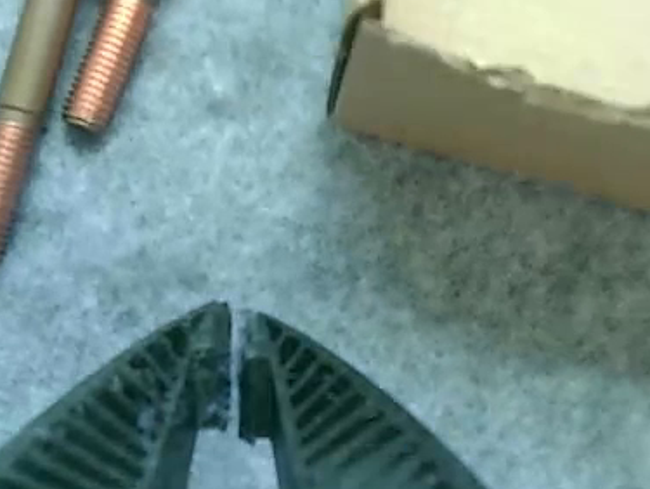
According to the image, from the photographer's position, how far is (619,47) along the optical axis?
16.0 cm

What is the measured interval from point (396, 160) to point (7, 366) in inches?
3.25

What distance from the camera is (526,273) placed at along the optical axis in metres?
0.154

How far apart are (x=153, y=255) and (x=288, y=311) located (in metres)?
0.028

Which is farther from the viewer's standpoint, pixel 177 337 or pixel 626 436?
pixel 626 436

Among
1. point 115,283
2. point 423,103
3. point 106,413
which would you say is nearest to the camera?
point 106,413

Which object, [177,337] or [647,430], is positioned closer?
[177,337]

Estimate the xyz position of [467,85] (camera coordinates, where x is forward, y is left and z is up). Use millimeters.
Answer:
(110, -20, 22)

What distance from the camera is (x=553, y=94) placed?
0.349 feet

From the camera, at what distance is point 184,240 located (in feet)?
0.488

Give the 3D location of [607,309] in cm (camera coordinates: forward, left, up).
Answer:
(15.5, -5.4, -1.2)

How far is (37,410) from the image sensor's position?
0.467 feet

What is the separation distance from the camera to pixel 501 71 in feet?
0.344

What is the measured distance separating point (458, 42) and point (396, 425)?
0.285ft

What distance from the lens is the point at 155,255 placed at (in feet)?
0.485

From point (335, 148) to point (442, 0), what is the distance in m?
0.038

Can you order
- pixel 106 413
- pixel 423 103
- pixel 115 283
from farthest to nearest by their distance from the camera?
pixel 115 283 > pixel 423 103 > pixel 106 413

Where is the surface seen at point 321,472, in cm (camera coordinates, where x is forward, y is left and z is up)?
(9.5, 0.0, -2.7)

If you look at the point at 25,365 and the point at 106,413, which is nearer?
the point at 106,413

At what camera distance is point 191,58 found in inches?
6.06

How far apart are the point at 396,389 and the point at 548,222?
0.145 feet

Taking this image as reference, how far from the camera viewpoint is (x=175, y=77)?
0.502 feet
